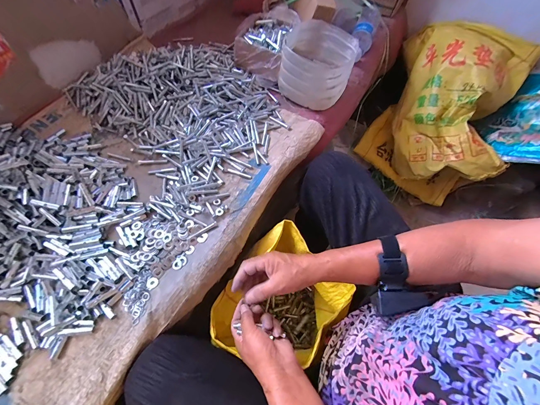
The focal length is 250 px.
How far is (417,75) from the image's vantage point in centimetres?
85.4

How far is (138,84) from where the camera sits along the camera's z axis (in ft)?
1.837

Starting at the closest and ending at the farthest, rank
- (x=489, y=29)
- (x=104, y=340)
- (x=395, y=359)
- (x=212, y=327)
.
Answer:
(x=395, y=359)
(x=104, y=340)
(x=212, y=327)
(x=489, y=29)

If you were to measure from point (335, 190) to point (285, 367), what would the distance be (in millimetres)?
297

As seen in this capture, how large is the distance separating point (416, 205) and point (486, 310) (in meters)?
0.818

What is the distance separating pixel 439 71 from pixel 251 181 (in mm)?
706

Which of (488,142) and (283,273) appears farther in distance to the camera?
(488,142)

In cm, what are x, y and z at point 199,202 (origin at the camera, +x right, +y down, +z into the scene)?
(-13.1, 0.0, 47.0)

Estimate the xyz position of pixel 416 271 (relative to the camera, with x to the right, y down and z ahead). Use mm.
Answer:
(198, 93, 343)

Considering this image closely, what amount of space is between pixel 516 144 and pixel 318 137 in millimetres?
632

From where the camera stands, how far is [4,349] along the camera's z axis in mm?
351

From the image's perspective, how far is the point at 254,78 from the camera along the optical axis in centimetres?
61.5

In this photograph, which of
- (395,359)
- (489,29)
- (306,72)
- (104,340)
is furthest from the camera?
(489,29)

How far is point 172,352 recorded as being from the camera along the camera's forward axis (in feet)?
1.155

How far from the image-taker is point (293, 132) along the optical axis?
0.568m

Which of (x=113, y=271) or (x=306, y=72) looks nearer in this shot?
(x=113, y=271)

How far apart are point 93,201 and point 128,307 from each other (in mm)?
200

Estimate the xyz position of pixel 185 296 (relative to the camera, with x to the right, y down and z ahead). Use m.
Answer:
(-0.132, 0.147, 0.394)

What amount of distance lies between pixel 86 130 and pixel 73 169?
0.410ft

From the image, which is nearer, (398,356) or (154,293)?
(398,356)

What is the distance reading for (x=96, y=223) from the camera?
0.433m

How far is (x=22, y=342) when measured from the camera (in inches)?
14.05

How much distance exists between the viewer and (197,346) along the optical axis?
0.385 meters
